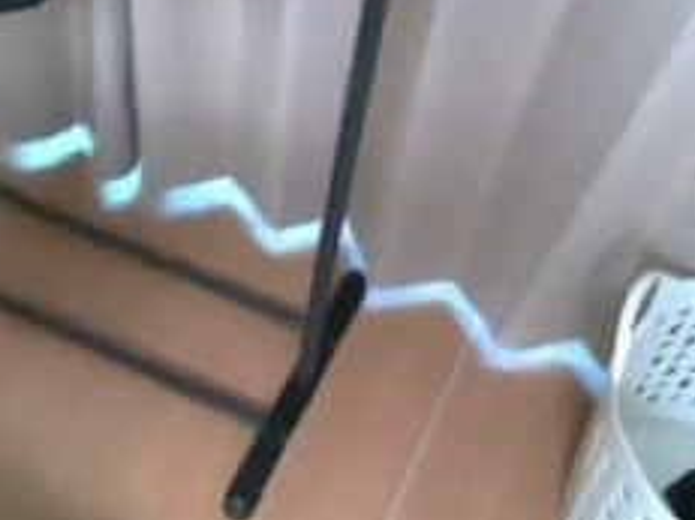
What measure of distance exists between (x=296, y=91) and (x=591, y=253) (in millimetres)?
411

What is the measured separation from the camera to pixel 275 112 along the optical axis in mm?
1221

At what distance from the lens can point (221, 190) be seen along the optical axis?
1.47 m

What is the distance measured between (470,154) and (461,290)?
0.932 ft

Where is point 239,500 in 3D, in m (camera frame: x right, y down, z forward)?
(-0.136, 0.299, 1.205)

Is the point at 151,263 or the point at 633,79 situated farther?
the point at 151,263

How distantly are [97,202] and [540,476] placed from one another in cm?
76.2

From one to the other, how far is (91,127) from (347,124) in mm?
660

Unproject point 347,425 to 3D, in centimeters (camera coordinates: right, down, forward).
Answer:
(-0.3, 22.3, 131.8)

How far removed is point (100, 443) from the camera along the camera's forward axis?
124.6cm

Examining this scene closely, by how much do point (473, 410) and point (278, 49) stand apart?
0.57m

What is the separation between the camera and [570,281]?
125.1cm

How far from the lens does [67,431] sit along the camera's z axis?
124.7 cm

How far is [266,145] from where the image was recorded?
51.09 inches

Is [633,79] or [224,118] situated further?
[224,118]

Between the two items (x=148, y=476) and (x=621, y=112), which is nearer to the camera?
(x=621, y=112)

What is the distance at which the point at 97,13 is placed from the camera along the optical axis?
119.6 cm

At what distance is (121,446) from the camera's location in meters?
1.25

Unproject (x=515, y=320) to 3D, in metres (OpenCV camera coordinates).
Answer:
(0.224, 0.081, 1.326)

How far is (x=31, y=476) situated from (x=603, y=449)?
0.69 m

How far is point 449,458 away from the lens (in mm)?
1313
